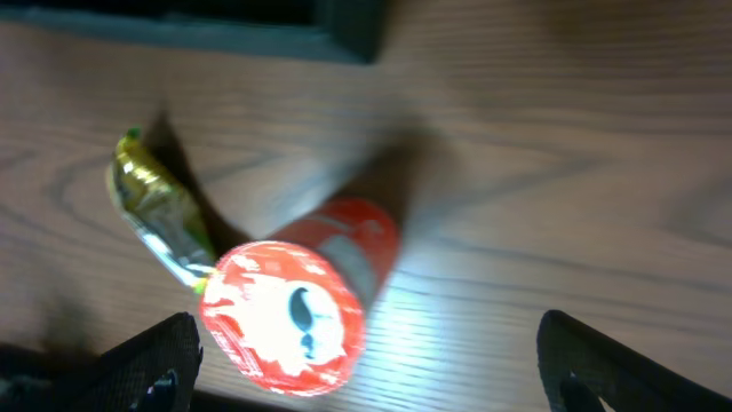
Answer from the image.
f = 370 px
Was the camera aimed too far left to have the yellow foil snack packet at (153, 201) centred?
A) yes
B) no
B)
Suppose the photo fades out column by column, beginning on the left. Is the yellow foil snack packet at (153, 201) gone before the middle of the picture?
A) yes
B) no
A)
